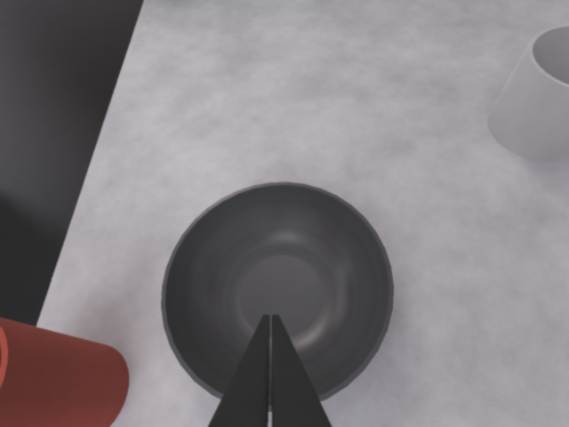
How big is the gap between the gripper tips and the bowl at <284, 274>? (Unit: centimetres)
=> ~13.0 cm
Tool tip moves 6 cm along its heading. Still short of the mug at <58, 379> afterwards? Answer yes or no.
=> no
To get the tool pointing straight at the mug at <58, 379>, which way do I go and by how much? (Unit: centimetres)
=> 11.7 cm to the left, 4.7 cm down
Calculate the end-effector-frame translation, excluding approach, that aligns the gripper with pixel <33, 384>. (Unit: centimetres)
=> 11.9 cm to the left, 3.9 cm down
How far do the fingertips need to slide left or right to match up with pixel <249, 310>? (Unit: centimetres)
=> 1.8 cm to the left
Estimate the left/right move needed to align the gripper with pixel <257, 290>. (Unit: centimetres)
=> 1.2 cm to the left
